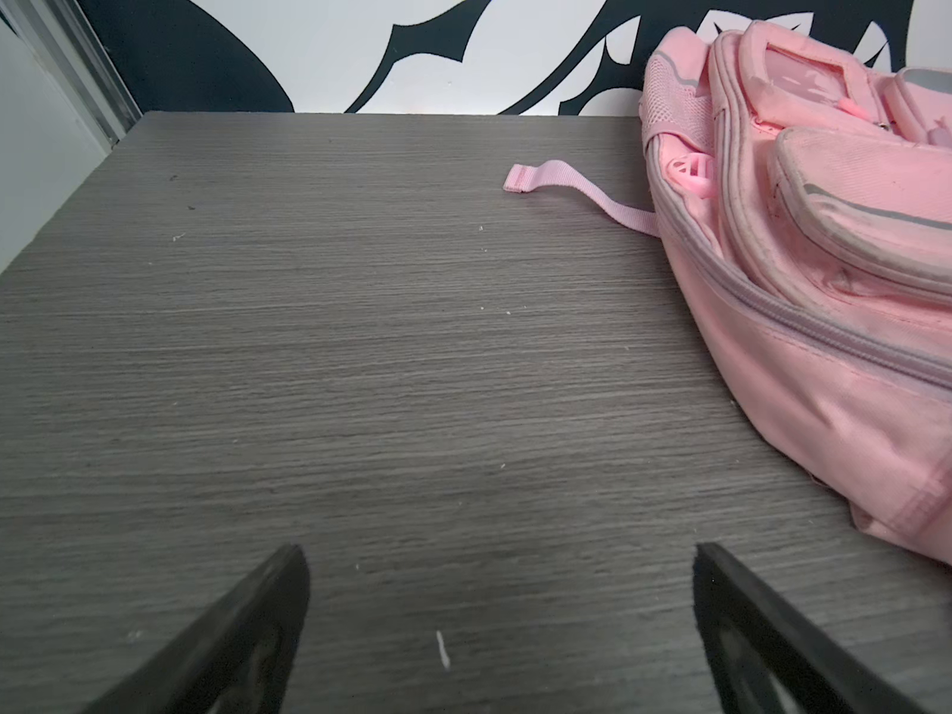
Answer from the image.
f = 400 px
What horizontal direction, left or right, takes the pink strap at (554, 172) to the bag at (852, 219) in this picture? right
The pink strap at (554, 172) is fixed in place. Closer to the camera or farther from it: which way does the bag at (852, 219) have to go to reach it? farther
